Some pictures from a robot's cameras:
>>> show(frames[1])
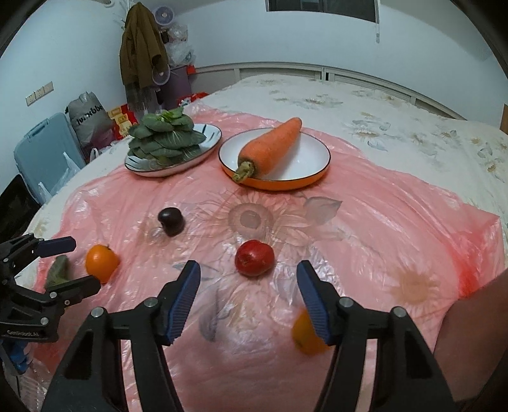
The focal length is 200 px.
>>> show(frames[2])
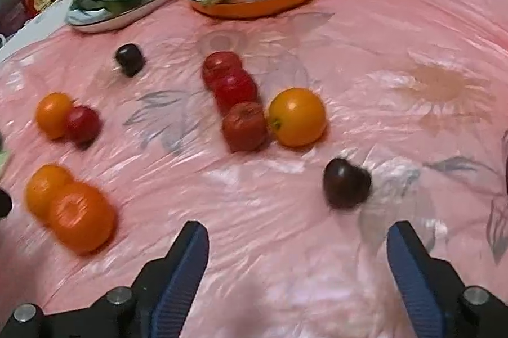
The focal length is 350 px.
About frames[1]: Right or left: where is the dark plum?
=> left
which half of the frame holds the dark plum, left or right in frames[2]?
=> right
